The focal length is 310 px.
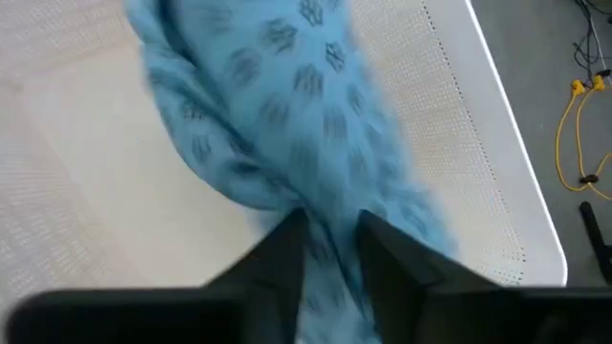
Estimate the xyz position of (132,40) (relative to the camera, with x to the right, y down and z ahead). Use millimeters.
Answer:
(-163, -123, 293)

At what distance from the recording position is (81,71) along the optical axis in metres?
0.28

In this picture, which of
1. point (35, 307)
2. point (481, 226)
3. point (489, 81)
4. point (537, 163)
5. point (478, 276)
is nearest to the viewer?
point (35, 307)

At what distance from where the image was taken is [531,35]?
160.3cm

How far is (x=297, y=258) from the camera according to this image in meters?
0.08

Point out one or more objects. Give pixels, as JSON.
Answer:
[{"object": "teal patterned soft pack", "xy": [287, 124]}]

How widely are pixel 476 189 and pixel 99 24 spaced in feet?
1.13

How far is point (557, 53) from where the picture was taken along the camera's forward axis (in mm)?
1693

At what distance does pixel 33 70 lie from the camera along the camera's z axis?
0.27 meters

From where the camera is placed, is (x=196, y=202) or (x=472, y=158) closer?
(x=472, y=158)

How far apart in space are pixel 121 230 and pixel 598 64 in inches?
100.91

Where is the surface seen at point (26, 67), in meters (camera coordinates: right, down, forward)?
(-0.239, -0.089, 0.266)

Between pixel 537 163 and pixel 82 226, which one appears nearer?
pixel 82 226

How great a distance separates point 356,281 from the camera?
4.01 inches

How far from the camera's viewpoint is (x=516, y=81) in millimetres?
1552

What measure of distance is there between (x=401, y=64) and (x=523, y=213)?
0.14m

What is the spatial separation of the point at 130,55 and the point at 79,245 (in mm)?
183

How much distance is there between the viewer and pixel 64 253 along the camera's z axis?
259 millimetres
